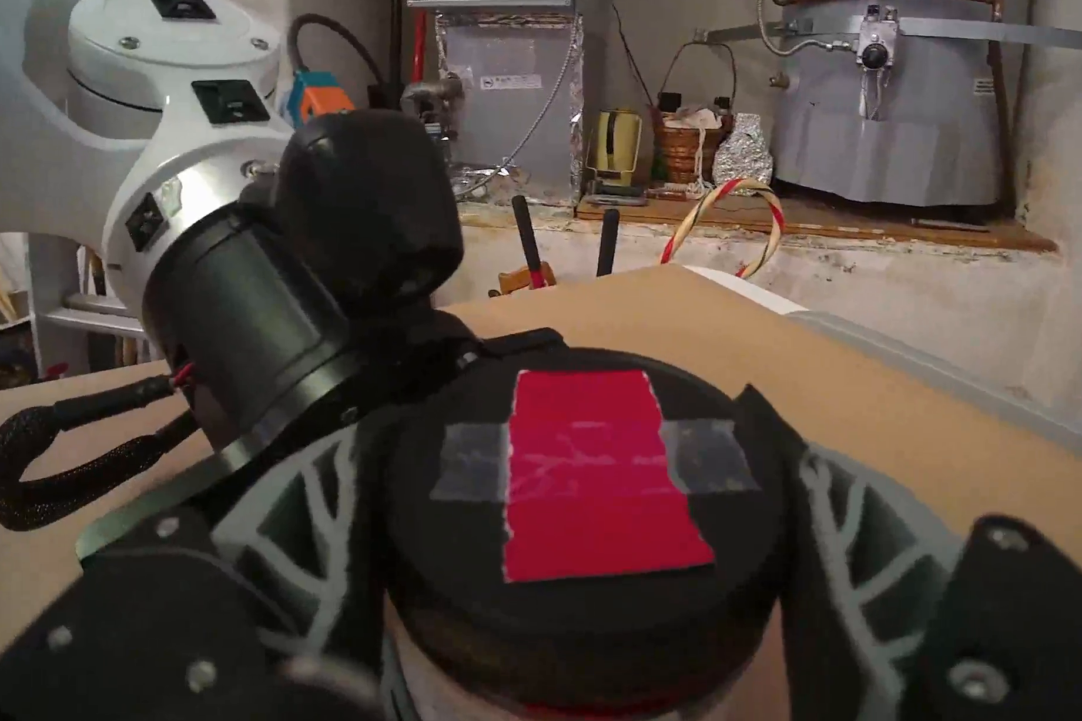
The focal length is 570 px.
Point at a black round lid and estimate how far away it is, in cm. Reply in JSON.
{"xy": [633, 639], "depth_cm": 6.7}
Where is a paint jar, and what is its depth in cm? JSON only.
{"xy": [570, 668], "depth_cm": 6.8}
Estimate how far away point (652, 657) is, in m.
0.07
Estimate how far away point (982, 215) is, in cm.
136.4
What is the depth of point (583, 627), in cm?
6.7
